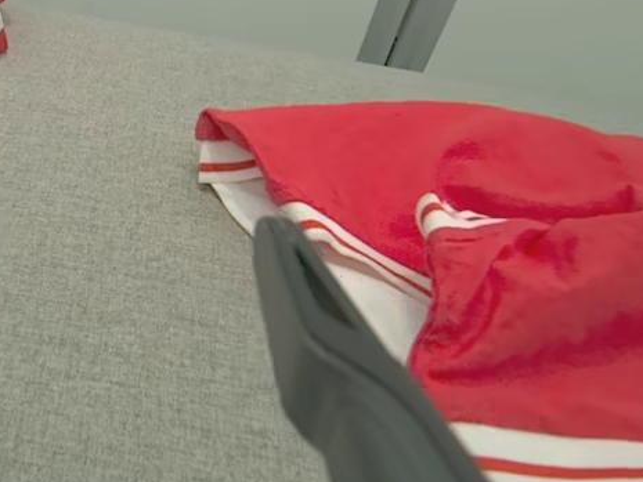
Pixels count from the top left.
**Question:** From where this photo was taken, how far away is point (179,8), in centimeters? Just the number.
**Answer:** 69.7

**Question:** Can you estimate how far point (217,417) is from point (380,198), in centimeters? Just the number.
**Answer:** 11.0

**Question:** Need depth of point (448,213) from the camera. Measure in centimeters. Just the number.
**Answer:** 24.1

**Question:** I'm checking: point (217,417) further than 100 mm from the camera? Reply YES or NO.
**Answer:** YES

